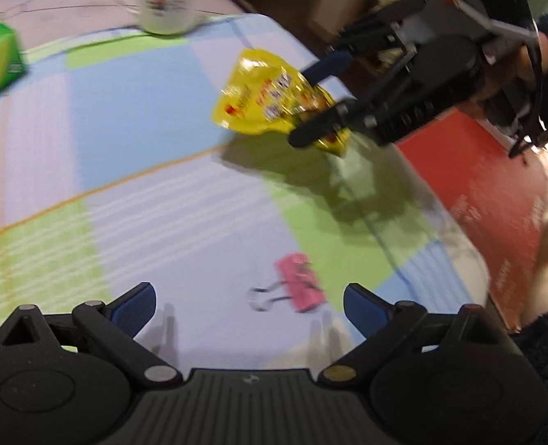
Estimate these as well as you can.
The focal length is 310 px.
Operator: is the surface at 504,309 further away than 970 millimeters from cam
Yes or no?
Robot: No.
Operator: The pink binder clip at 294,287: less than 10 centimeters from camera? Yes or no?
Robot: No.
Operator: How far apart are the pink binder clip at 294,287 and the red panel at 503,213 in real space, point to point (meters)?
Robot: About 0.587 meters.
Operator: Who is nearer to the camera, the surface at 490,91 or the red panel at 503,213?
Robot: The surface at 490,91.
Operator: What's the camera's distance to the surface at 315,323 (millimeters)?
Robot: About 219 millimeters.
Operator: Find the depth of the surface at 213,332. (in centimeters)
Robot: About 19.4 centimeters.
